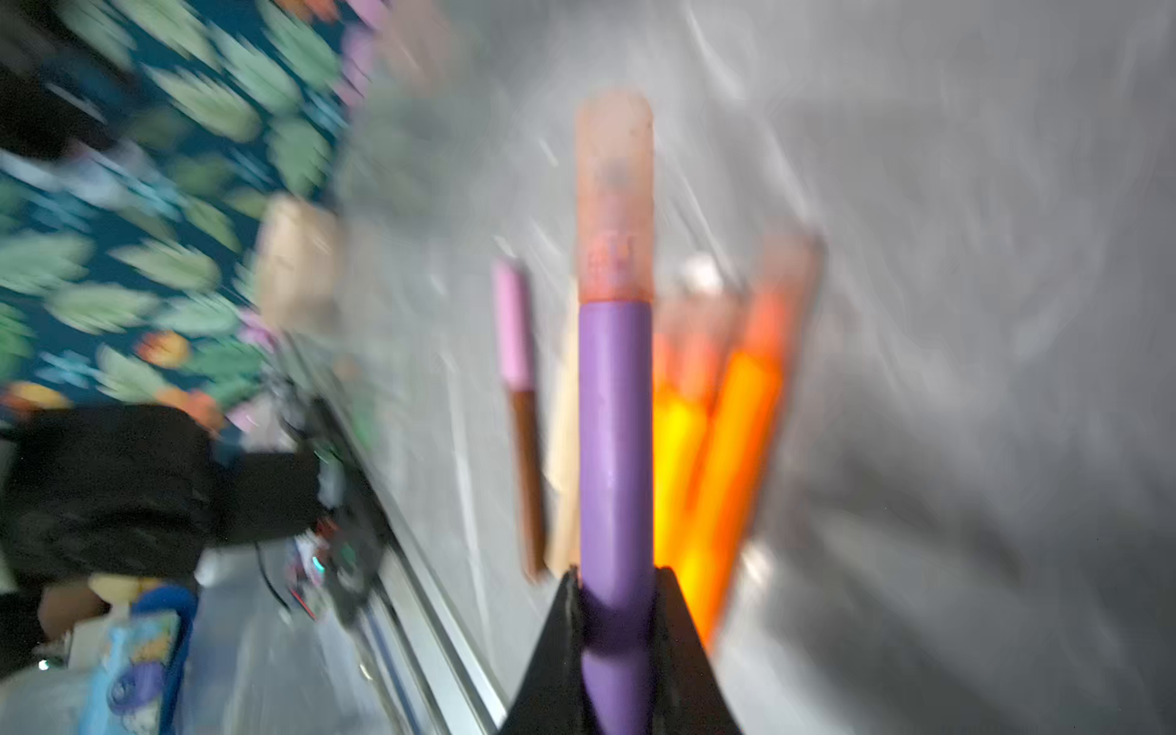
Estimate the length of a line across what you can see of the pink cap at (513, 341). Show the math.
Physical size ≈ 6.1 cm
Edges: (508, 262), (517, 390)
Size in pixels = √((517 - 508)² + (390 - 262)²) = 128 px
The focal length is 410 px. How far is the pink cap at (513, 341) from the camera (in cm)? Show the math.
Distance from the camera = focal length · physical size / size in pixels = 410 · 6.1 / 128 = 19.5 cm
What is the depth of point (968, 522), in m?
0.095
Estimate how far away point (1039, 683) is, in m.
0.085
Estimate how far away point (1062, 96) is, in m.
0.094
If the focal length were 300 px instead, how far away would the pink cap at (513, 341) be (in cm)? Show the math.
Distance from the camera = focal length · physical size / size in pixels = 300 · 6.1 / 128 = 14.3 cm
